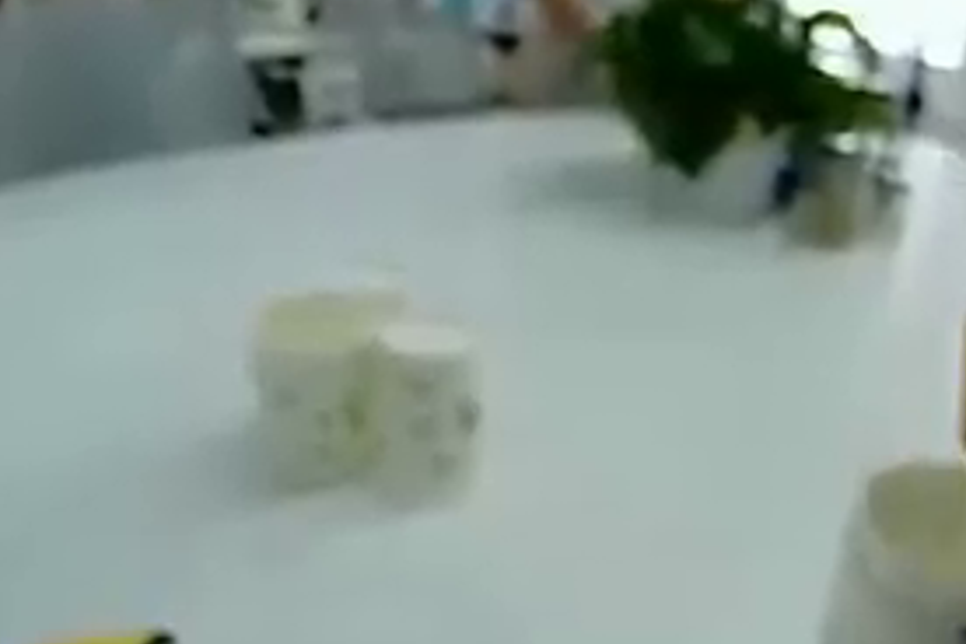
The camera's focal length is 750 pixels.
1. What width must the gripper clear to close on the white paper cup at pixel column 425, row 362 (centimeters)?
5.4
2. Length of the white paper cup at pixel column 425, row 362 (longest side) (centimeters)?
8.9
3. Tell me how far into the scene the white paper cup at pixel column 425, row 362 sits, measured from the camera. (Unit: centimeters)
34.5
